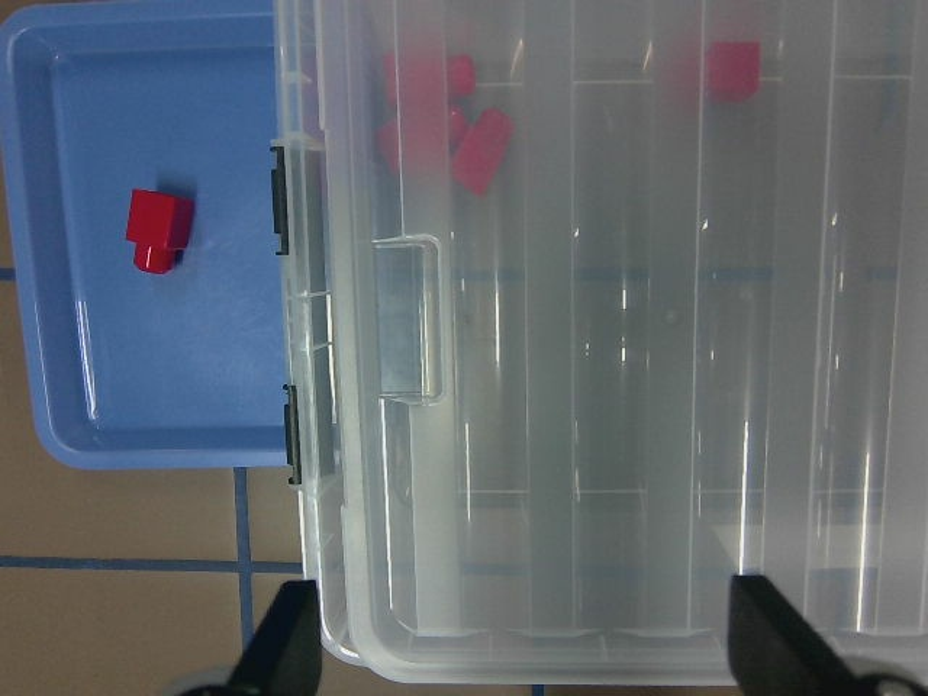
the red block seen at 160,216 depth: 465 millimeters.
